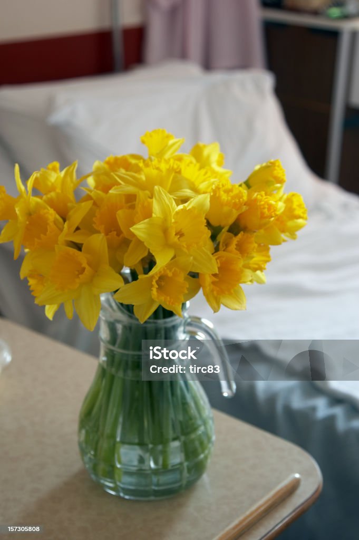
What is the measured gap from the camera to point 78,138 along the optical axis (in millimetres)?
1587

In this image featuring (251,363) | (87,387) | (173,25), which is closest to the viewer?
(87,387)

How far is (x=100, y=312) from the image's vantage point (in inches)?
29.5

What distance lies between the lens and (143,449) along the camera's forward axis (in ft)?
2.45

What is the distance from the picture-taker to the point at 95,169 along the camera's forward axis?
2.48 ft

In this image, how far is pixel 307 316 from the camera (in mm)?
1453

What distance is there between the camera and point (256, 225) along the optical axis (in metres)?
0.66

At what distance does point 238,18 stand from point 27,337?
1.77m

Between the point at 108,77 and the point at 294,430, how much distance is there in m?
1.13

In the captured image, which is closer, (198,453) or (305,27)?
(198,453)

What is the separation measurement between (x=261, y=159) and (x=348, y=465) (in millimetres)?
1001

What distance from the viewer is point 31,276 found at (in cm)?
69

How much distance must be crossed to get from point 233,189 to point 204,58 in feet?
6.50

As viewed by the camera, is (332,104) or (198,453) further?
(332,104)

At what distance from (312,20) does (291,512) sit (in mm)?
2179

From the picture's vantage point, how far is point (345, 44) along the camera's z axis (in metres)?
2.53

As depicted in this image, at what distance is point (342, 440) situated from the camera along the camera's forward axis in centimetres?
115

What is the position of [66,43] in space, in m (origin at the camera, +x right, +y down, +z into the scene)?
(-0.33, -0.67, 2.04)

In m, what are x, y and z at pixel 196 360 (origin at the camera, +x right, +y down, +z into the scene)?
(0.02, 0.11, 0.82)

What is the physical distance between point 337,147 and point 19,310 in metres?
1.57

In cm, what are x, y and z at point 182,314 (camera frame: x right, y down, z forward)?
(0, 5, 73)

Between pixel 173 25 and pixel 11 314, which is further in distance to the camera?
pixel 173 25

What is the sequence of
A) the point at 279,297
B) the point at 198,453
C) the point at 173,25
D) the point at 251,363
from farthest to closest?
the point at 173,25 > the point at 279,297 > the point at 251,363 > the point at 198,453
